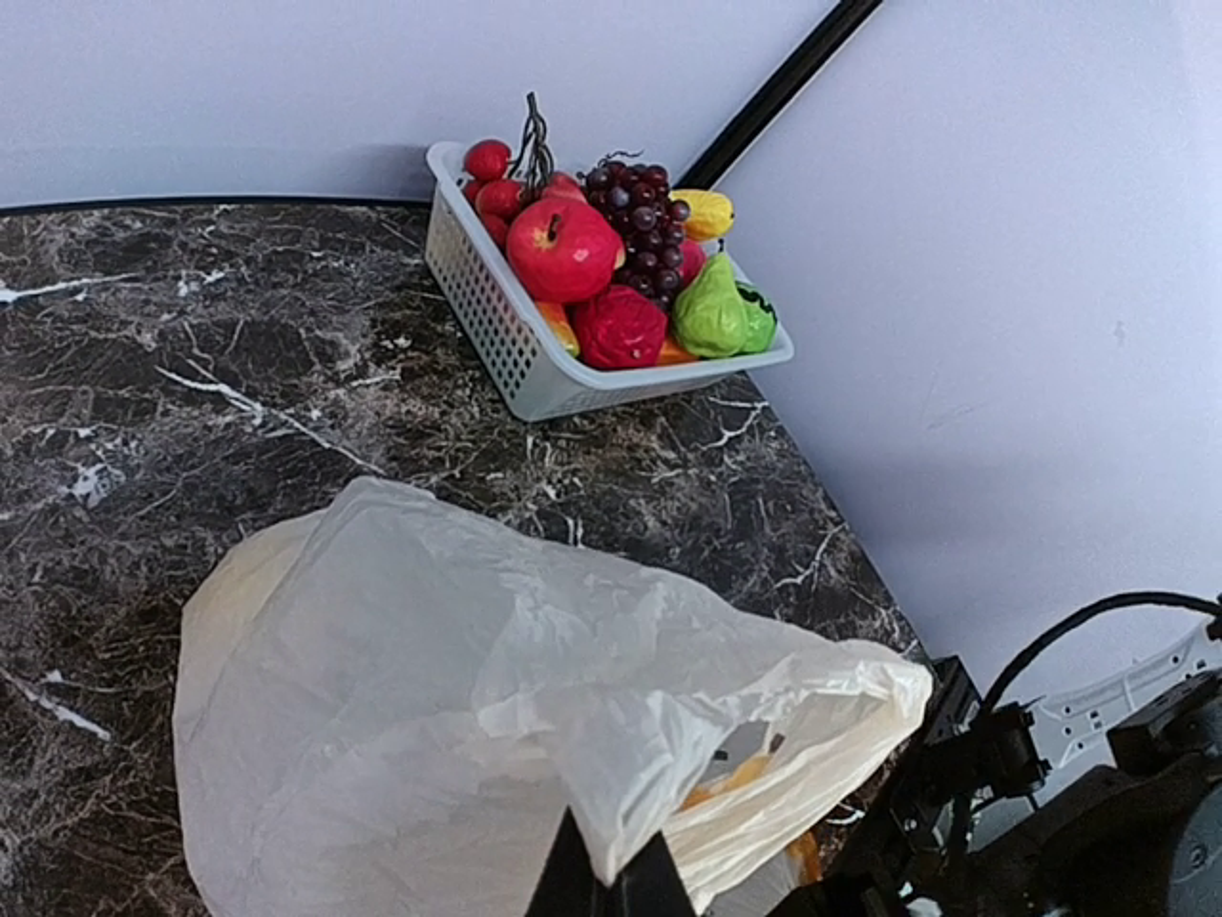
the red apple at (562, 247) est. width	0.069 m
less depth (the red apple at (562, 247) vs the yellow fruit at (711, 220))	the red apple
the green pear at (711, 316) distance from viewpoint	0.516 m
